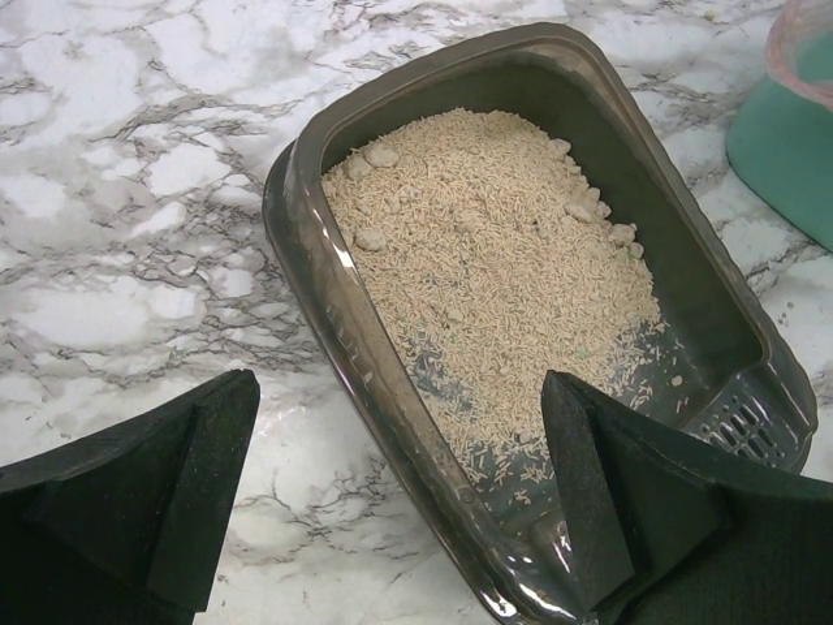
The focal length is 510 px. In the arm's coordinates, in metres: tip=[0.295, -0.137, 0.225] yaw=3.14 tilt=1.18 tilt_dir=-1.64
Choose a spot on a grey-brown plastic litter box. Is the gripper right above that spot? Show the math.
Grey-brown plastic litter box: pixel (750, 402)
Spot straight below the gripper: (369, 427)
Gap right in the image ≈ 0.237 m
Gap up in the image ≈ 0.016 m
Image right, in the arm's axes = (cos(yaw), sin(yaw)) = (cos(3.14), sin(3.14)) = (-1.000, 0.002)
Image up, in the arm's axes = (-sin(yaw), cos(yaw)) = (-0.002, -1.000)
Move = gap right × image right + gap up × image up = 0.237 × (-1.000, 0.002) + 0.016 × (-0.002, -1.000) = (-0.237, -0.016) m
Goal = tip + move = (0.295, -0.137) + (-0.237, -0.016) = (0.058, -0.153) m
Length of the move = √((-0.237)² + (-0.016)²) = 0.238 m
Lined up (within 0.02 m)? 0.238 ≥ 0.02, so no
